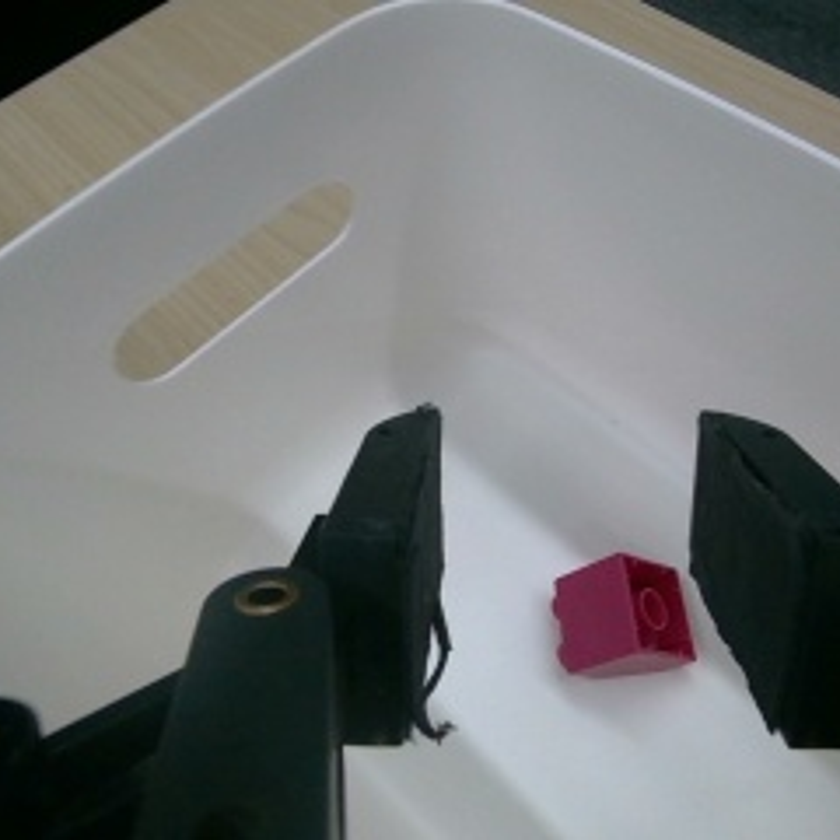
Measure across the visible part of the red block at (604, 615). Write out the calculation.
Real size ≈ 4.0 cm
Edge pixels: (557, 621), (683, 607)
Apparent size = sqrt((683 - 557)^2 + (621 - 607)^2) = 127 px
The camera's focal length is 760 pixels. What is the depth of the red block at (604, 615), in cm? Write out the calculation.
Depth = focal length * real size / apparent size = 760 * 4.0 / 127 = 23.9 cm
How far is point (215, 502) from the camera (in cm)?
25.8
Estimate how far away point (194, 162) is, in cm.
18.3
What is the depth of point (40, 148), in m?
0.394
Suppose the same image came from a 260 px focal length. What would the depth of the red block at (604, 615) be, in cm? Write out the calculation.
Depth = focal length * real size / apparent size = 260 * 4.0 / 127 = 8.2 cm
